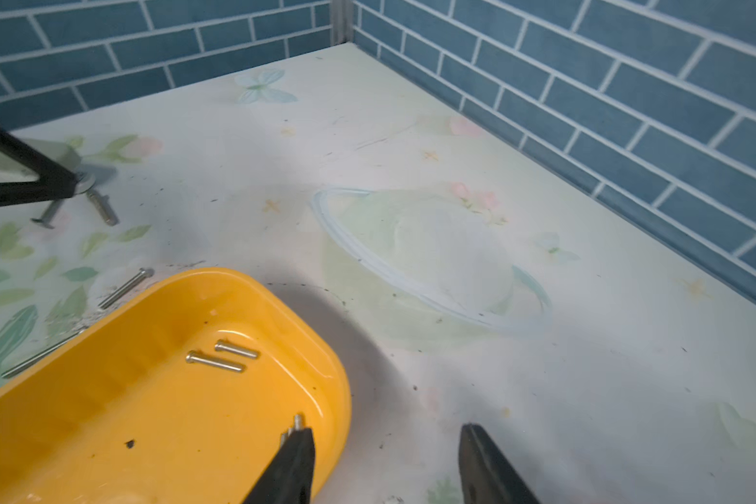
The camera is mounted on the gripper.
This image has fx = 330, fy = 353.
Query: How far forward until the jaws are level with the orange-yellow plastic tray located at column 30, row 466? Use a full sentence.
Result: For the fingertips to be even with the orange-yellow plastic tray located at column 30, row 466, the arm must advance 61 millimeters.
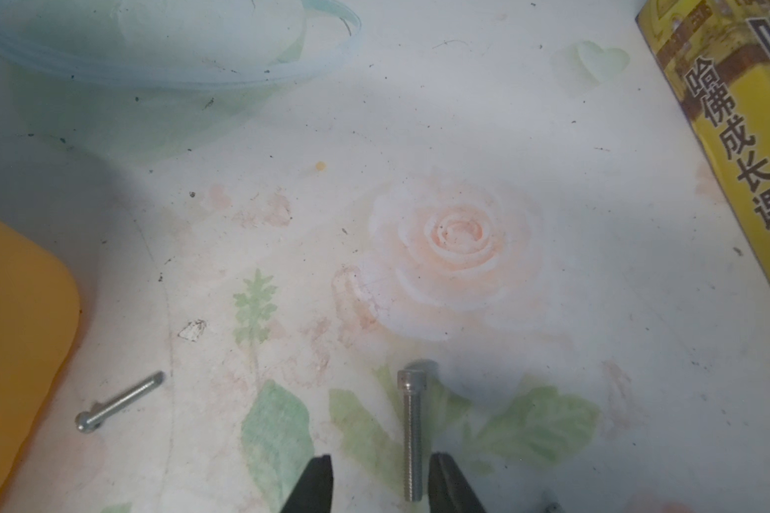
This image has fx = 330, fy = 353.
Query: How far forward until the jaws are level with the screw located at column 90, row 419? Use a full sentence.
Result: For the fingertips to be even with the screw located at column 90, row 419, the arm must advance 42 millimeters.
